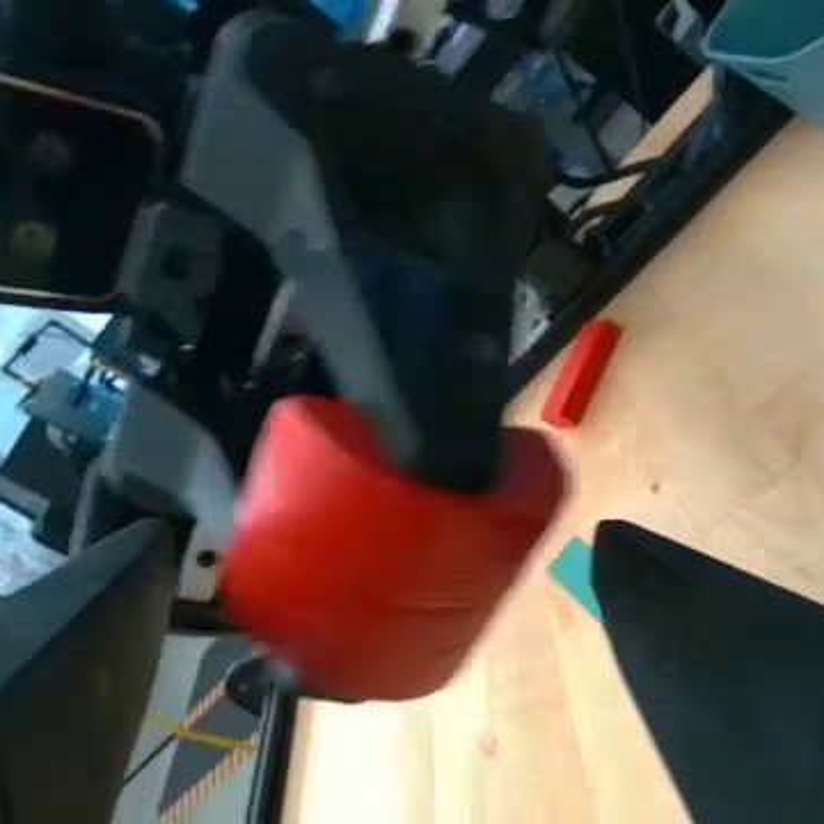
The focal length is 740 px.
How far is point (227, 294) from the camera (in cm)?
15.7
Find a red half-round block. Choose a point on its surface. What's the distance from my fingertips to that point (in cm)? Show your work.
Where the fingertips would meet: pixel (399, 549), depth ≈ 11.0 cm
Red half-round block: pixel (374, 559), depth ≈ 8.0 cm
Forward = object depth − fingertip depth = 8.0 − 11.0 = -3.0 cm
Right of the fingertips ≈ -0.5 cm
Down from the fingertips ≈ -0.4 cm
Distance = √(forward² + right² + down²) = √((-3.0)² + (-0.5)² + (-0.4)²) = 3.1 cm
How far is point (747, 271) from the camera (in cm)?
40.7
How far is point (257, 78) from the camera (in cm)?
11.1
